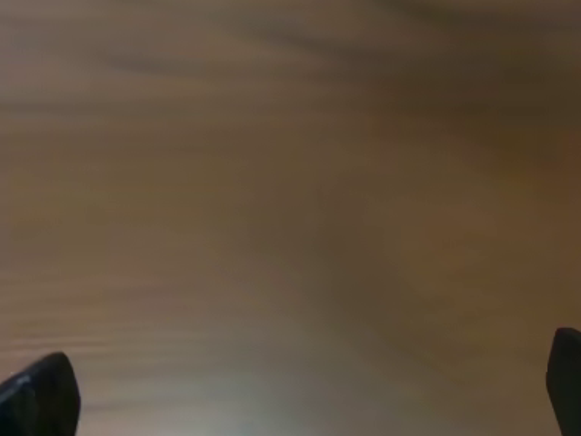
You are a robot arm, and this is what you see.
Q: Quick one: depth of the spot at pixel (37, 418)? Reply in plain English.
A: The spot at pixel (37, 418) sits 8.5 centimeters from the camera.
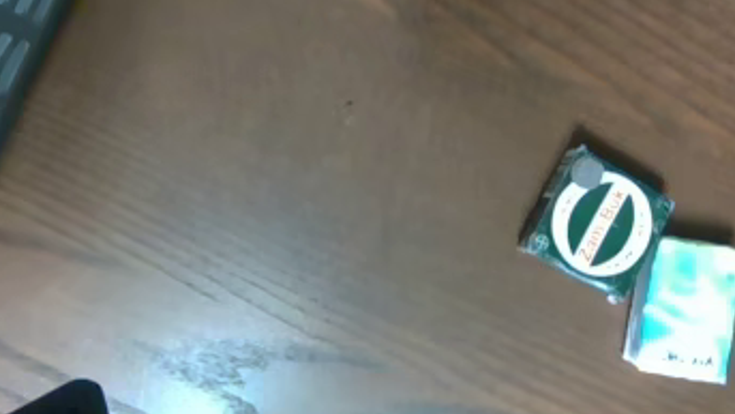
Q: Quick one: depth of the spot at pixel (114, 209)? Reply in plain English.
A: The spot at pixel (114, 209) sits 38.8 centimeters from the camera.
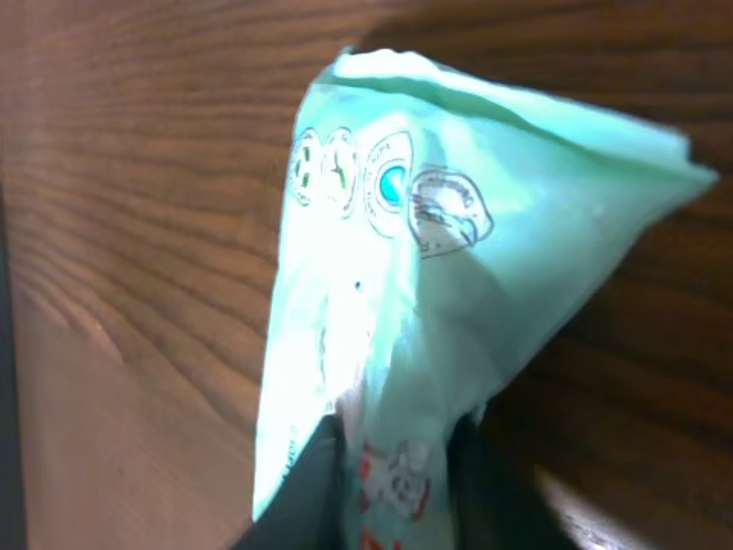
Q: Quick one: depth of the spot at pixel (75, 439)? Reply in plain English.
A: The spot at pixel (75, 439) sits 26.8 centimeters from the camera.
